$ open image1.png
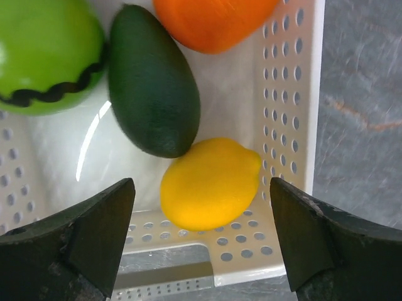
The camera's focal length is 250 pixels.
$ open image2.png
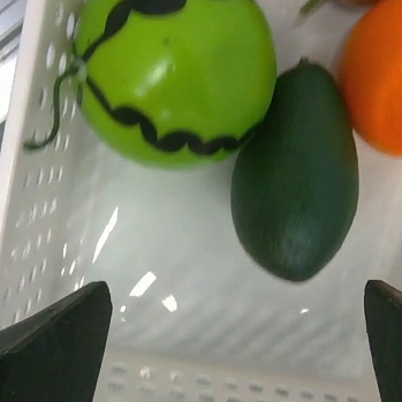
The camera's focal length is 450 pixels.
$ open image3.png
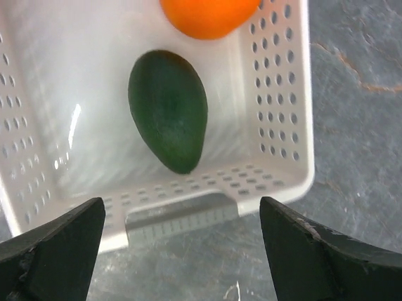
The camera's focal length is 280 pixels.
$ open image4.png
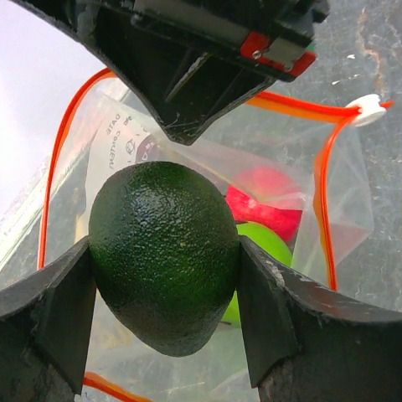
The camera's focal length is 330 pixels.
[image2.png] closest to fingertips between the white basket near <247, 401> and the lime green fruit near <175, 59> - The lime green fruit
